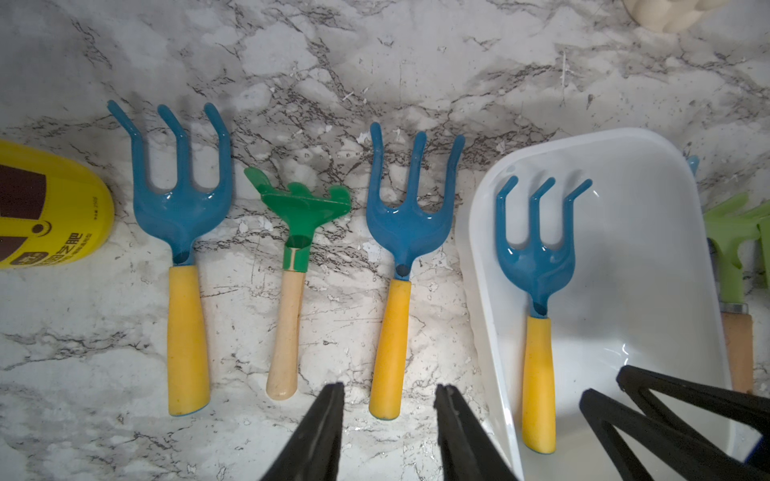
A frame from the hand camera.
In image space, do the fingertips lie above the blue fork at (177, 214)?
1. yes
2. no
2. no

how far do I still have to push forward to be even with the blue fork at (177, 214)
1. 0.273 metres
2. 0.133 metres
2. 0.133 metres

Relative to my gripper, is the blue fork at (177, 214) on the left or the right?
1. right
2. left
2. left

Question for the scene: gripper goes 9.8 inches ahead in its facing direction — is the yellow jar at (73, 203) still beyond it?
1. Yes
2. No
2. No

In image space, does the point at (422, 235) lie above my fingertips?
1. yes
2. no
1. yes

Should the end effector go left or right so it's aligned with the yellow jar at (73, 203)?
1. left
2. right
1. left

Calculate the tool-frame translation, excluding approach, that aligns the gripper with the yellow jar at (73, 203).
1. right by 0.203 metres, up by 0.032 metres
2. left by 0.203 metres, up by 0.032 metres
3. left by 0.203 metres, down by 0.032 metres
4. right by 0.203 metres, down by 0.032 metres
2. left by 0.203 metres, up by 0.032 metres

